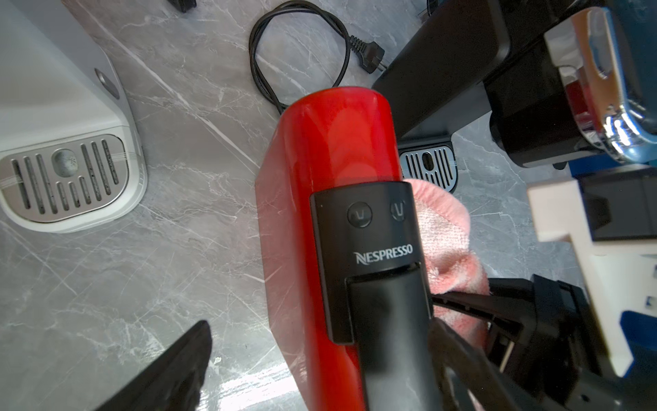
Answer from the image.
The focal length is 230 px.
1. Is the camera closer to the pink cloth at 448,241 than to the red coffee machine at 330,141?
no
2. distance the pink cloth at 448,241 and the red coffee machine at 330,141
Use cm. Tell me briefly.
roughly 11.3 centimeters
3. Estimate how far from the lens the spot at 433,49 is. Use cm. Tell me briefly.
The camera is 26.0 centimeters from the spot at 433,49.
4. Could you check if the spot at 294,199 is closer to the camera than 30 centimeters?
yes
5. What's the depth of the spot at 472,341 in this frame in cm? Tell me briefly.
Roughly 16.5 centimeters from the viewpoint.
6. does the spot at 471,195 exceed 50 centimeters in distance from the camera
no
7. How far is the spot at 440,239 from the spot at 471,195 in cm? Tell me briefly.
Somewhere around 29.5 centimeters.
